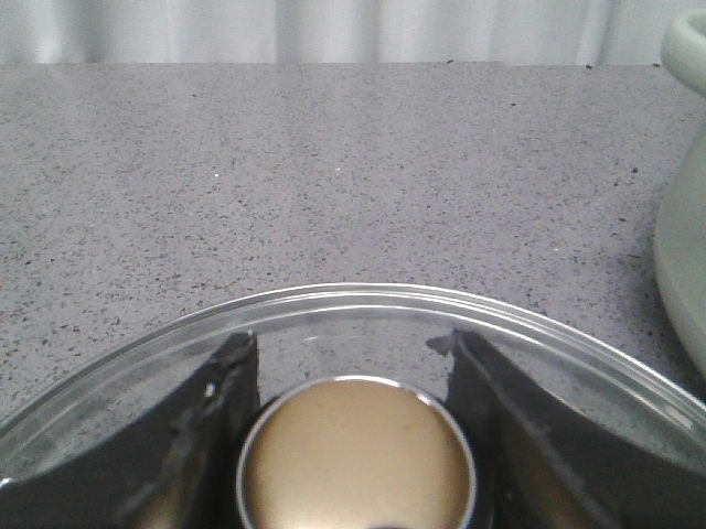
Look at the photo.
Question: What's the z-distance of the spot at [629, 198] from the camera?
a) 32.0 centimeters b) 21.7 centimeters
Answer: a)

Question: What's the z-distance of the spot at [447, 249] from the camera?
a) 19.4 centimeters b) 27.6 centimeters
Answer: b)

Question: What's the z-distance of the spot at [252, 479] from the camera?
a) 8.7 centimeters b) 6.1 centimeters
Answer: a)

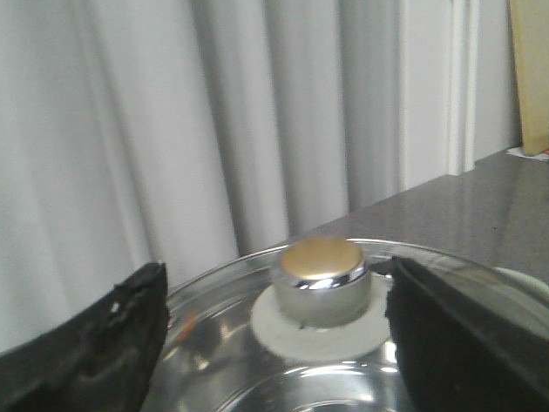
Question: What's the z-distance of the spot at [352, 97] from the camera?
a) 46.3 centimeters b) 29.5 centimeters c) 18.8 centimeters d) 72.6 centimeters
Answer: d)

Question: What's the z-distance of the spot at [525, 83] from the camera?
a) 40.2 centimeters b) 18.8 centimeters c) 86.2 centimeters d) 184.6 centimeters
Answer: c)

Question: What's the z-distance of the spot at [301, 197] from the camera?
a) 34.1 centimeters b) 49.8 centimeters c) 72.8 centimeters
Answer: c)

